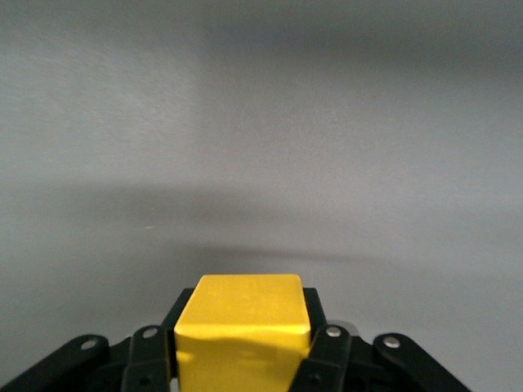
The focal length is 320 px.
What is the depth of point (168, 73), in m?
0.23
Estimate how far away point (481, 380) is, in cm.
26.7
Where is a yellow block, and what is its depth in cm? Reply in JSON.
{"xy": [242, 328], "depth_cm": 10.8}
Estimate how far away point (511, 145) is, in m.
0.24
